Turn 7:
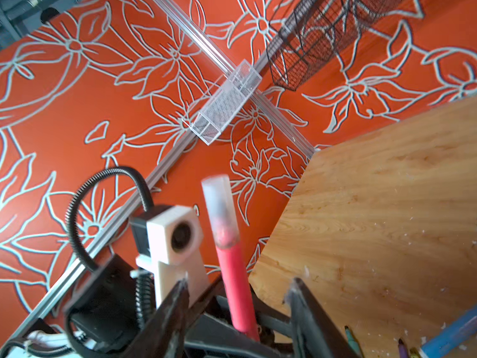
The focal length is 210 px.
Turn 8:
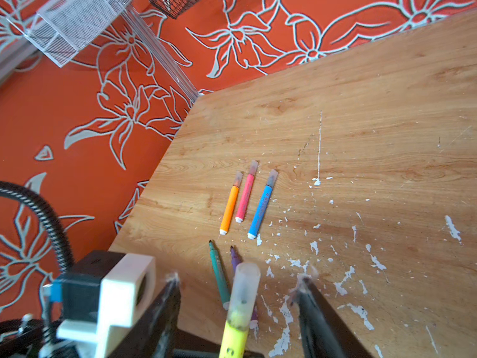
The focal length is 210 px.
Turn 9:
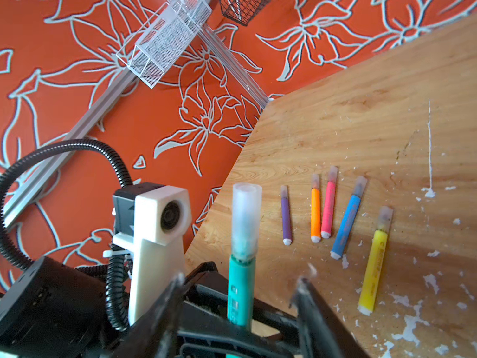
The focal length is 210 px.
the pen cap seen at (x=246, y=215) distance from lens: 10.9 centimeters.
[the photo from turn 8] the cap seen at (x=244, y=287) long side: 3.9 centimeters.
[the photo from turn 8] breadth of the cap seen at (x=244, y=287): 1.5 centimeters.
